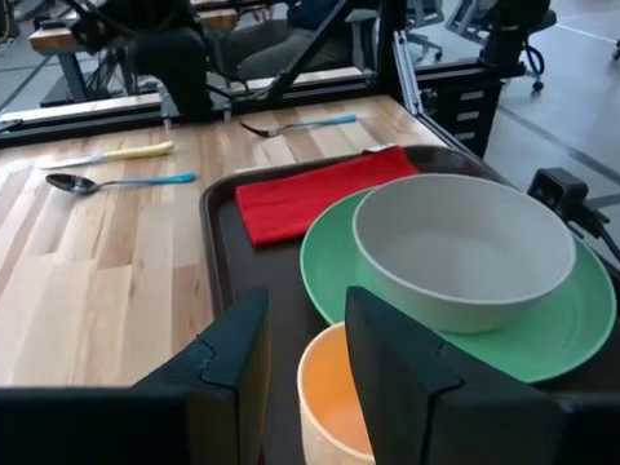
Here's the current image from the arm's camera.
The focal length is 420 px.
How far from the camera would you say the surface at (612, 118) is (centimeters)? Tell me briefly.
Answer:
The camera is 261.8 cm from the surface at (612, 118).
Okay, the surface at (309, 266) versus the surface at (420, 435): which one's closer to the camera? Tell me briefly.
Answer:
The surface at (420, 435).
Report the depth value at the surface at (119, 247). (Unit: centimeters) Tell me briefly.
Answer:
Close to 47.0 cm.
